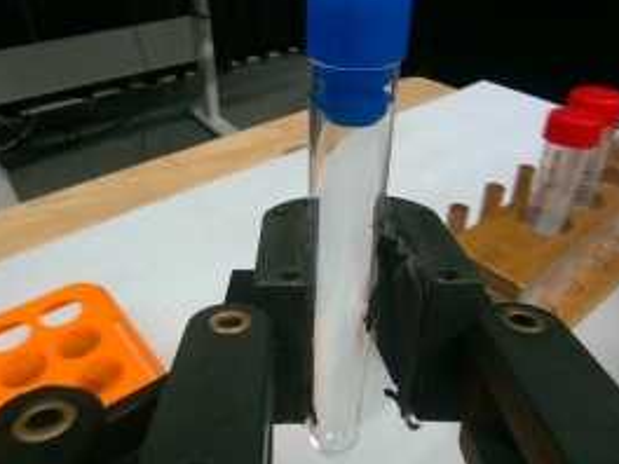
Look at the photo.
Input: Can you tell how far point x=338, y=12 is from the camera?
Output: 2.3 in
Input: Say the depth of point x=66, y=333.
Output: 8.5 in
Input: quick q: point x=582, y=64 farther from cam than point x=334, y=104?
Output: yes
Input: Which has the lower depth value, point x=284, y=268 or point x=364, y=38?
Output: point x=364, y=38
